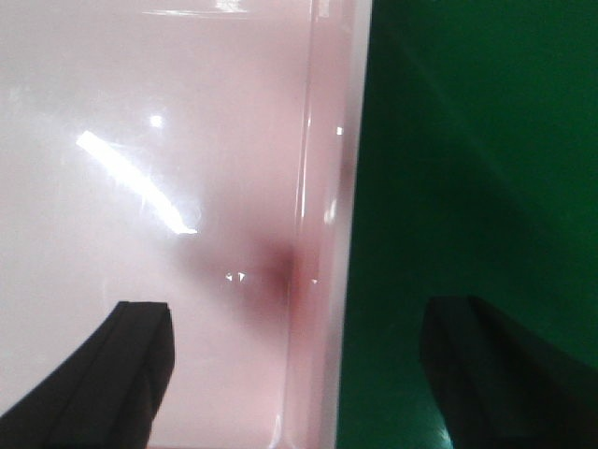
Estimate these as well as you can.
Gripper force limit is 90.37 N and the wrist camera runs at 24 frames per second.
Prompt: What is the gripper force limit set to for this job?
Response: The gripper force limit is 90.37 N.

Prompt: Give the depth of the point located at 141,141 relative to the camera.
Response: 9.0 inches

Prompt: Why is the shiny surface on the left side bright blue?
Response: It's pale pink, not blue.

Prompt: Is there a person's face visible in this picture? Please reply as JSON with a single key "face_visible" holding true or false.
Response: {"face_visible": false}

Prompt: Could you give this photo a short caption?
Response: Glossy surface beside deep green, between dark gripper fingers

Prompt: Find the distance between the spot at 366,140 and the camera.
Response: 9.1 inches

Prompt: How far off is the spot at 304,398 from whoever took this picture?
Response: 8.7 inches

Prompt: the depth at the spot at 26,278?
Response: 8.7 inches

